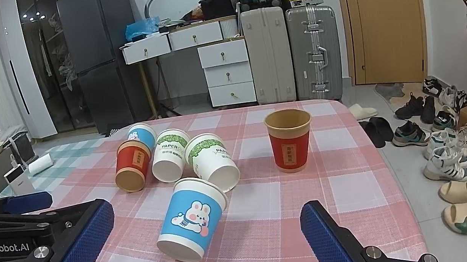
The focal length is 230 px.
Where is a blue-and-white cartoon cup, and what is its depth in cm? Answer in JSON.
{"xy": [197, 205], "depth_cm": 25.6}
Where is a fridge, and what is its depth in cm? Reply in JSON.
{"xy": [96, 13], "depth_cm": 160.1}
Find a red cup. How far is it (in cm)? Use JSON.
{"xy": [294, 143], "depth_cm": 32.5}
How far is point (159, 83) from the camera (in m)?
2.248
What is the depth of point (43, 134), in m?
2.575
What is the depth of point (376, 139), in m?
1.043
